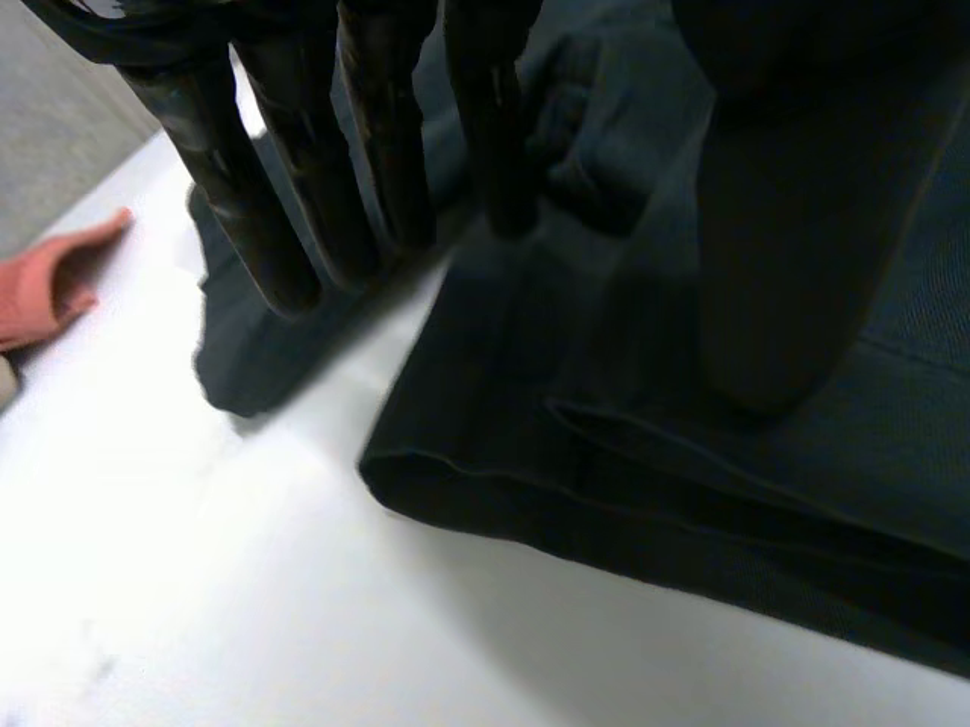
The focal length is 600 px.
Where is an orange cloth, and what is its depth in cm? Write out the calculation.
Pixel: (53, 280)
Edge pixels: (47, 237), (79, 316)
Size in pixels = sqrt((79 - 47)**2 + (316 - 237)**2) = 85 px
Real size ~ 5.6 cm
Depth = focal length * real size / size in pixels = 600 * 5.6 / 85 = 39.5 cm
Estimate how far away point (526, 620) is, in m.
0.148
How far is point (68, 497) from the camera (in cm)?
25.8
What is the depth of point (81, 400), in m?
0.312
